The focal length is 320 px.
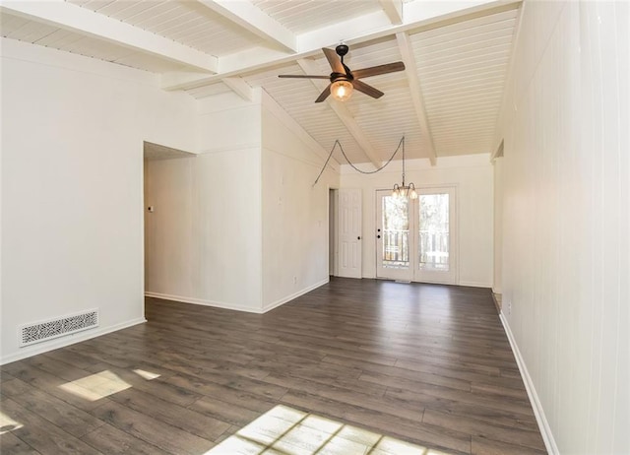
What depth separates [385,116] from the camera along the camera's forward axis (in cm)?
545

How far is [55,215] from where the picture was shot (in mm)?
3613

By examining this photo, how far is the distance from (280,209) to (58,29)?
3430 mm

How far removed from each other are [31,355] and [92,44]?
3478mm

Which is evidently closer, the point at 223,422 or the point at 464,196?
the point at 223,422

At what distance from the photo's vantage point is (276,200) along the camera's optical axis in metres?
5.34

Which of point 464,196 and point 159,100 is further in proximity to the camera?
point 464,196

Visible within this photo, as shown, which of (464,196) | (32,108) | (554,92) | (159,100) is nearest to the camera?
(554,92)

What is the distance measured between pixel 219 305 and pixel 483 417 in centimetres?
404

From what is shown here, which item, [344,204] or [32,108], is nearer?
[32,108]

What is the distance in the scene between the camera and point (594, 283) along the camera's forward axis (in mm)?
1424

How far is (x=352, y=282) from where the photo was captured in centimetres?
735

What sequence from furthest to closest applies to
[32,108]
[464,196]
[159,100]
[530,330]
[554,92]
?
1. [464,196]
2. [159,100]
3. [32,108]
4. [530,330]
5. [554,92]

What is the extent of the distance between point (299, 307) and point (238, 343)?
164cm

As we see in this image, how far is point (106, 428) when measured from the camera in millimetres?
2215

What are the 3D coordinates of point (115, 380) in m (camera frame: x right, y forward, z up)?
(-1.78, 2.88, -1.37)

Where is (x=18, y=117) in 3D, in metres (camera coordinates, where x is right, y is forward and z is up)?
(-3.06, 3.32, 1.13)

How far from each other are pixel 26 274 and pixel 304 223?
408 centimetres

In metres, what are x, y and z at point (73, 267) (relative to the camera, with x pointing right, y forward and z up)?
(-2.84, 3.79, -0.47)

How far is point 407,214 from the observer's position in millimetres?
7465

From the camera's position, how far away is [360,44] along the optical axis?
3.93 meters

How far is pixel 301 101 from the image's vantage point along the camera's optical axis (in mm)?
5266

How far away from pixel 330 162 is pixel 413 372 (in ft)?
17.3
